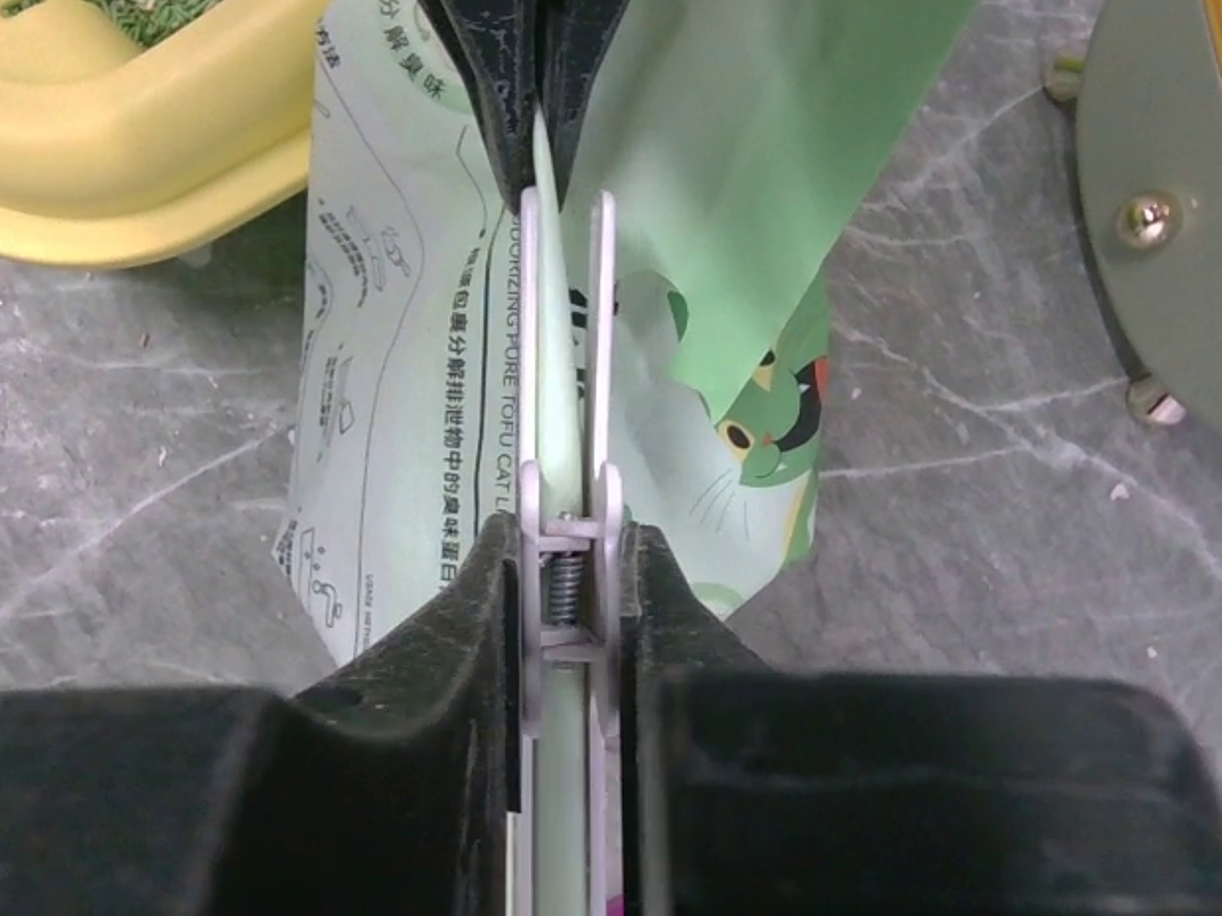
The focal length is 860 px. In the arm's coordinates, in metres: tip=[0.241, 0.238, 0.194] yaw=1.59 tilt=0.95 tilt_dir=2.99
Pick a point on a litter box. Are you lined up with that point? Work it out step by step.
Litter box: at (81, 151)
Going straight down, the gripper lands at: (590, 545)
Offset right in the image ≈ -0.114 m
Offset up in the image ≈ 0.094 m
Image right, in the arm's axes = (cos(yaw), sin(yaw)) = (cos(1.59), sin(1.59)) = (-0.019, 1.000)
Image up, in the arm's axes = (-sin(yaw), cos(yaw)) = (-1.000, -0.019)
Move = offset right * image right + offset up * image up = -0.114 * (-0.019, 1.000) + 0.094 * (-1.000, -0.019) = (-0.092, -0.116) m
Target = tip + move = (0.241, 0.238) + (-0.092, -0.116) = (0.149, 0.122) m
Distance to move = sqrt((-0.092)^2 + (-0.116)^2) = 0.148 m
Lined up (within 0.02 m)? 0.148 >= 0.02, so no
